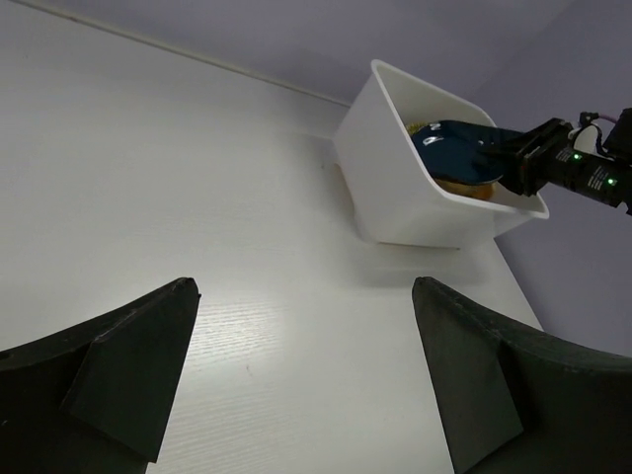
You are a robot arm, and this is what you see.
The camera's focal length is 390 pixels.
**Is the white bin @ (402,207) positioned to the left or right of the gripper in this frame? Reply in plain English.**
The side of the gripper that the white bin is on is the right.

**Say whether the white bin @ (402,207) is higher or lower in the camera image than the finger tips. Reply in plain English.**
The white bin @ (402,207) is higher in the camera image.

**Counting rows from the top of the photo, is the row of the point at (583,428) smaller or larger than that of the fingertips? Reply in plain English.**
The row number is larger for the point at (583,428).

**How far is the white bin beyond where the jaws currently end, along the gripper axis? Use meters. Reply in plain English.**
In the pointing direction, the distance still to close between the jaws and the white bin is 0.299m.

